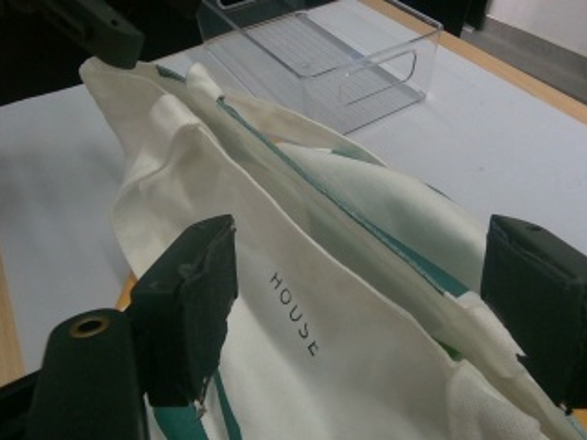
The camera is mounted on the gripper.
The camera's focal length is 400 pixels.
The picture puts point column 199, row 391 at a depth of 7cm.
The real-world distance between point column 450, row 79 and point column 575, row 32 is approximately 154cm.
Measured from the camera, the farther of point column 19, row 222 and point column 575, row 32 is point column 575, row 32.
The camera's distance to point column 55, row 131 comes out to 42cm.
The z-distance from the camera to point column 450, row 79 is 43cm.
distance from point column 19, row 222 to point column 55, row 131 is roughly 12cm
